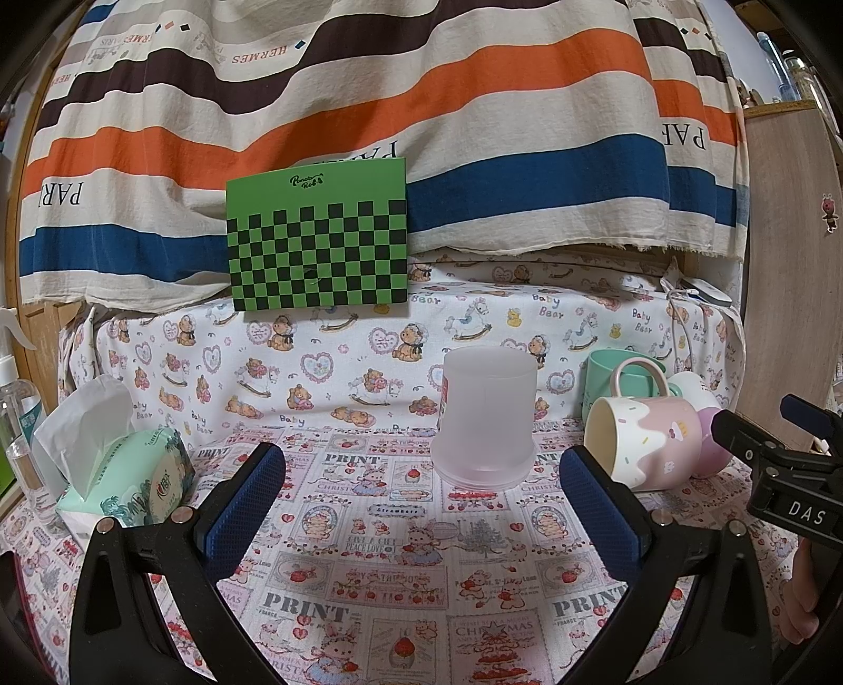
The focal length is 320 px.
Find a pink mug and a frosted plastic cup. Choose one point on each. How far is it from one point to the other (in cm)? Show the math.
Pink mug: pixel (645, 441), depth ≈ 18.8 cm
Frosted plastic cup: pixel (481, 448), depth ≈ 24.4 cm
Gap in the image plane ≈ 11.7 cm
Depth gap = 24.4 − 18.8 = 5.6 cm
Total distance = √(gap in the image plane² + depth gap²) = √(11.7² + 5.6²) = 13.0 cm
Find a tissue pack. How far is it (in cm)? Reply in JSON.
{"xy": [159, 460], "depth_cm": 19.4}
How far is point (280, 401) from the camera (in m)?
0.326
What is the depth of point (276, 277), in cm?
27.1
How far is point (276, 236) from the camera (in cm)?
25.8
